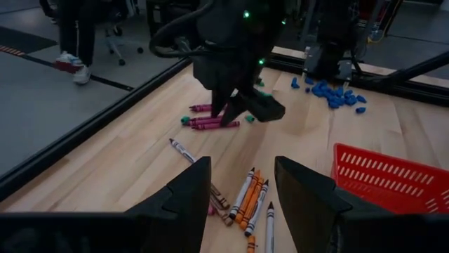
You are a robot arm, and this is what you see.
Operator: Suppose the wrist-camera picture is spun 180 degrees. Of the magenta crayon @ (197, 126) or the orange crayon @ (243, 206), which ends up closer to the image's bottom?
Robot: the magenta crayon
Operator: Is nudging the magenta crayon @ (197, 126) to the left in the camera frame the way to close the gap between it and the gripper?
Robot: no
